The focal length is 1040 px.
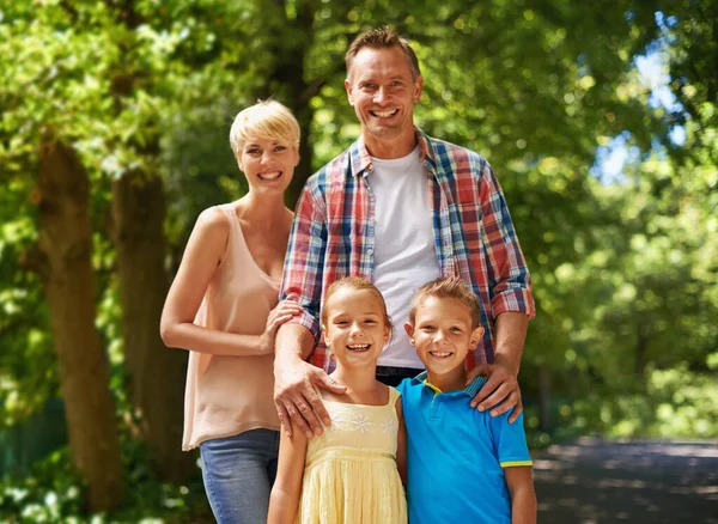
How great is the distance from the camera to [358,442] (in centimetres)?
292

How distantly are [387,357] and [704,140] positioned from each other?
386 cm

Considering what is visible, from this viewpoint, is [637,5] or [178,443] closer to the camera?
[637,5]

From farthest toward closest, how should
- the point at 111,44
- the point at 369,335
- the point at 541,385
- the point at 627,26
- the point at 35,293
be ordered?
the point at 541,385, the point at 35,293, the point at 111,44, the point at 627,26, the point at 369,335

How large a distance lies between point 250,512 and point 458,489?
699mm

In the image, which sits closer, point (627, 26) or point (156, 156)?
point (627, 26)

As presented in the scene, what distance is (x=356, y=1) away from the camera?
9727 millimetres

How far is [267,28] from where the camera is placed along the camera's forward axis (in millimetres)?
9289

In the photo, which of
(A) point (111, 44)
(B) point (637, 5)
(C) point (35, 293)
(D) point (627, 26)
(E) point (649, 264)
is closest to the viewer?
(B) point (637, 5)

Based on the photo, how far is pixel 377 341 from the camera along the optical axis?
2969 millimetres

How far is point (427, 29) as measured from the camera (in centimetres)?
1043

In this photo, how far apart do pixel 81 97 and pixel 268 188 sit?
246 inches

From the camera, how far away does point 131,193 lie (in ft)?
37.8

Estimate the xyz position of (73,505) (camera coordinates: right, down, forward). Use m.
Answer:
(-3.06, 2.61, 11.20)

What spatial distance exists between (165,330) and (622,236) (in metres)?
16.6

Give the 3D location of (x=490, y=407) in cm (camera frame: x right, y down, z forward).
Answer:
(37, 41, 292)

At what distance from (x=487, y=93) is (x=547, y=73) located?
4.39 feet

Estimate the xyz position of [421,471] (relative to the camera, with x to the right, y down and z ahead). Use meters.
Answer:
(0.18, 0.59, 2.93)

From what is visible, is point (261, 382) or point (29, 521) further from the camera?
point (29, 521)

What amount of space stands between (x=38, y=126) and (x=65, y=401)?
3331 millimetres

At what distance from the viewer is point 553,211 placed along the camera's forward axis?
13.9 meters

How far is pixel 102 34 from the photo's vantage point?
959cm

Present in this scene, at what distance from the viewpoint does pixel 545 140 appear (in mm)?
11336
